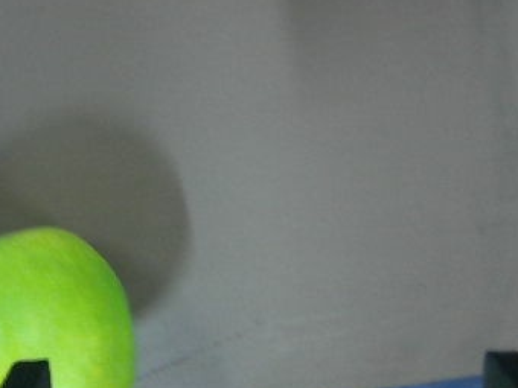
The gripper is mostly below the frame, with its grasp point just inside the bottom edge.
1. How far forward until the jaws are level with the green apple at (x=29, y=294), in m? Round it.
About 0.07m.
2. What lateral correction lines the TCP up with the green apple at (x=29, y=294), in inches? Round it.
Left by 3in.
